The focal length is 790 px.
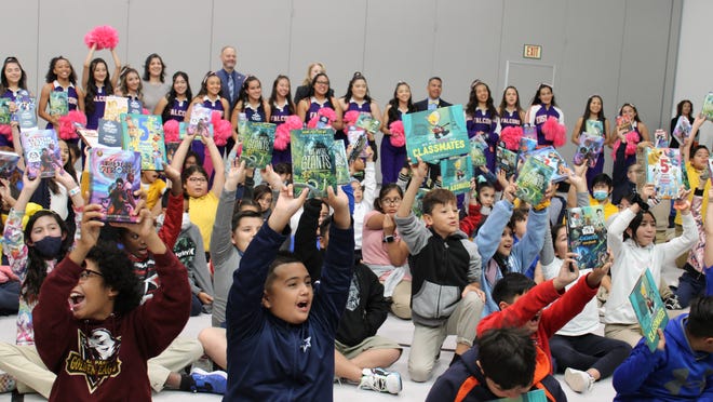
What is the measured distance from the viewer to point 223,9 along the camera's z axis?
37.5ft

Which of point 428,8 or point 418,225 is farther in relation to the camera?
point 428,8

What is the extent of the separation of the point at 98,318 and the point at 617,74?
1260cm

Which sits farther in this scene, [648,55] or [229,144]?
[648,55]

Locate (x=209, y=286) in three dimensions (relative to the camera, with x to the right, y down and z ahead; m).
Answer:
(-1.06, 0.61, 5.68)

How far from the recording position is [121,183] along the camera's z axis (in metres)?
2.74

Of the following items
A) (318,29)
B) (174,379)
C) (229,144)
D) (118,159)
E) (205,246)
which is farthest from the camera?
(318,29)

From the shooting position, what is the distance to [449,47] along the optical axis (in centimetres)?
1269

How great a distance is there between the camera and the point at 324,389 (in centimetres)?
262

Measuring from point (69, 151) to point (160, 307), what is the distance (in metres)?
4.20

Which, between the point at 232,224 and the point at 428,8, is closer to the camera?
the point at 232,224

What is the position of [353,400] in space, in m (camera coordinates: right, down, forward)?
(-0.01, 1.06, 4.21)

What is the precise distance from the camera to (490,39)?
12.9m

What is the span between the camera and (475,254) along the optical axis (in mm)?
4672

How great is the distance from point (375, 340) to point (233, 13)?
7.94 meters

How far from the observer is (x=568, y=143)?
13312 mm

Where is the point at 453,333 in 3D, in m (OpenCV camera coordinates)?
(0.57, 0.79, 4.71)

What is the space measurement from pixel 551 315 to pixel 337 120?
5914 mm

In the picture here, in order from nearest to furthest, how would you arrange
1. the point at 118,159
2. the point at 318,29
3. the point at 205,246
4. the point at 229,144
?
the point at 118,159 < the point at 205,246 < the point at 229,144 < the point at 318,29

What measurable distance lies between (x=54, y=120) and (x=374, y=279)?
15.6 feet

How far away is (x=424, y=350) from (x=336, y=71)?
26.3 feet

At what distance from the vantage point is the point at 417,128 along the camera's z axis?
4.75 m

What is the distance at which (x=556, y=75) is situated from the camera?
43.8ft
